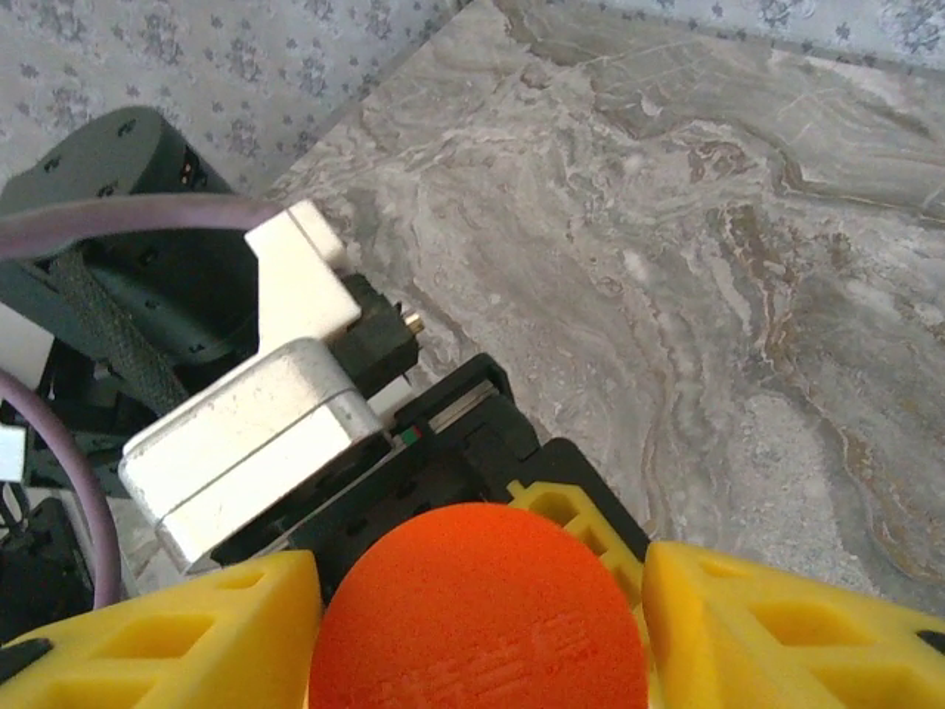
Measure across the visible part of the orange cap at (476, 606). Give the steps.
Actual size ≈ 4.4 cm
Opposite edges: (330, 606), (626, 606)
Size in pixels = 626 - 330 = 296 px
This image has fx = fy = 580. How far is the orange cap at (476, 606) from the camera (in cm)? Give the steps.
Distance from the camera = focal length * actual size / size in pixels = 580 * 4.4 / 296 = 8.6 cm
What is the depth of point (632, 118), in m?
0.527
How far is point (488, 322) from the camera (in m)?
0.467
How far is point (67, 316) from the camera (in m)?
0.169
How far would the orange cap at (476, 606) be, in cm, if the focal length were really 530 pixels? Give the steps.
Distance from the camera = focal length * actual size / size in pixels = 530 * 4.4 / 296 = 7.9 cm
